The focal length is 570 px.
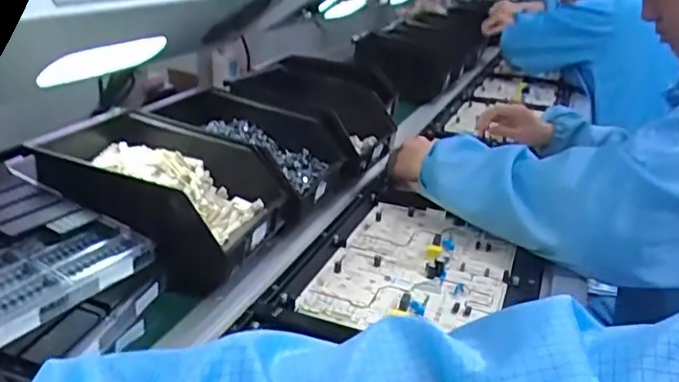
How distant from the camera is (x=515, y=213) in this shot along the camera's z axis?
25.83 inches

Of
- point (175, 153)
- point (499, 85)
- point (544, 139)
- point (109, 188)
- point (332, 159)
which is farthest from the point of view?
point (499, 85)

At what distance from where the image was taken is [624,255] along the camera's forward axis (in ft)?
1.987

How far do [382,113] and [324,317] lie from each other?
410 millimetres

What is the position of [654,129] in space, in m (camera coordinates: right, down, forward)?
(0.334, -0.065, 0.608)

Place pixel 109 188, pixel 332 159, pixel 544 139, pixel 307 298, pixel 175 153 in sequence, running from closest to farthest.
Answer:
pixel 109 188
pixel 307 298
pixel 175 153
pixel 332 159
pixel 544 139

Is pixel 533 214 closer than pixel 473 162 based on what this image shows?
Yes

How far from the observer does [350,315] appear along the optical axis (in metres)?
0.571

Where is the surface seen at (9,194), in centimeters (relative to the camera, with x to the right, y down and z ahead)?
(-30.5, 0.3, 53.1)

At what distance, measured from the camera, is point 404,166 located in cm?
85.3

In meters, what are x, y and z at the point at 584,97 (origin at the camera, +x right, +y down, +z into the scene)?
(0.625, -0.239, 1.466)

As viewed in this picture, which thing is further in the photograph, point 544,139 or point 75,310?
point 544,139

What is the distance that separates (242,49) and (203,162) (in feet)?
1.509

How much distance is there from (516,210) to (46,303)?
0.481m

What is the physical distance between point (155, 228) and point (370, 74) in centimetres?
62.1

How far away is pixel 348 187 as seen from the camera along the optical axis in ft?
2.712

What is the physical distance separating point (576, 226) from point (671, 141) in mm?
127

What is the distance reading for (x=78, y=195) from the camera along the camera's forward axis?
1.812 feet

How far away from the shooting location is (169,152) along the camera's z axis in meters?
0.668

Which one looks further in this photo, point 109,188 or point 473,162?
point 473,162

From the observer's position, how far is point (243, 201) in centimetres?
65.4

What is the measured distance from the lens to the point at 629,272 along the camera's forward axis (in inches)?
24.28

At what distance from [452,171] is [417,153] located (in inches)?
5.28
